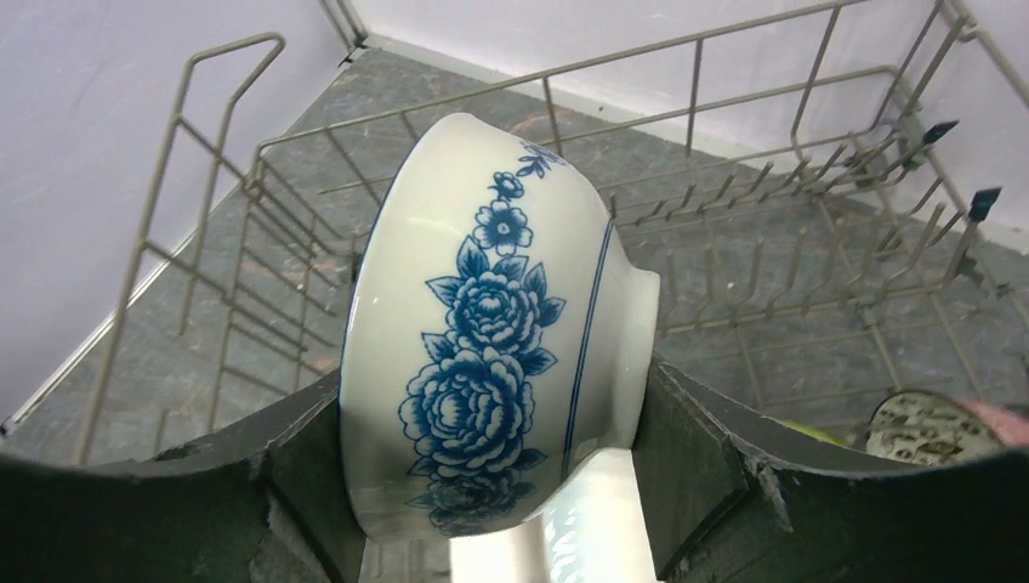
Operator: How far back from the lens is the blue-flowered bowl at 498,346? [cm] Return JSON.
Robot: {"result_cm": 9.9}
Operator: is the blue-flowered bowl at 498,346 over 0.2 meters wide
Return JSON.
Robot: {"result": false}
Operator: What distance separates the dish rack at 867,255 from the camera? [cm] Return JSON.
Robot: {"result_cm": 42.3}
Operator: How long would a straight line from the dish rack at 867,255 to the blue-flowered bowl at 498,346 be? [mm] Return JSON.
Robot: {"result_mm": 437}
